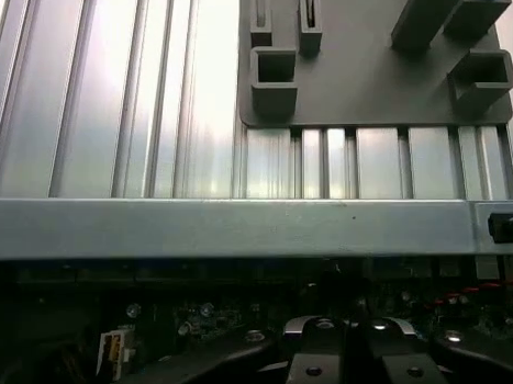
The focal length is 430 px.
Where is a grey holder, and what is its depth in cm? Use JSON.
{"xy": [480, 79], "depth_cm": 32.4}
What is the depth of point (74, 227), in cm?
11.9
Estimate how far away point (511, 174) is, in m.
0.326
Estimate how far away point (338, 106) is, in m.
0.324
